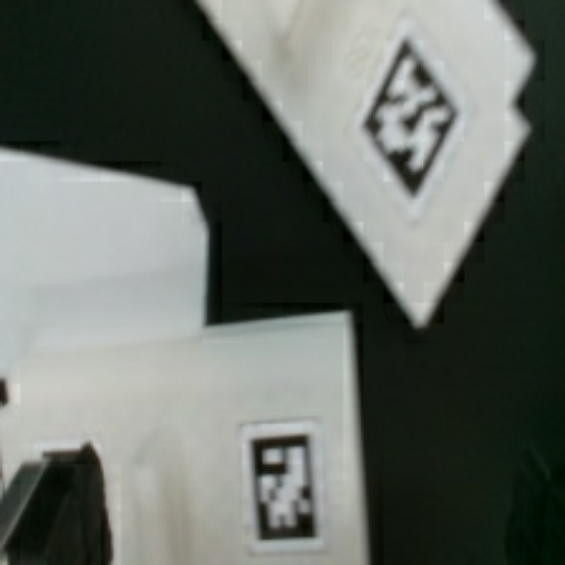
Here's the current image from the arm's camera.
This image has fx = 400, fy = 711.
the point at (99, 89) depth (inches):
6
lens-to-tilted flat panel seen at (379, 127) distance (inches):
5
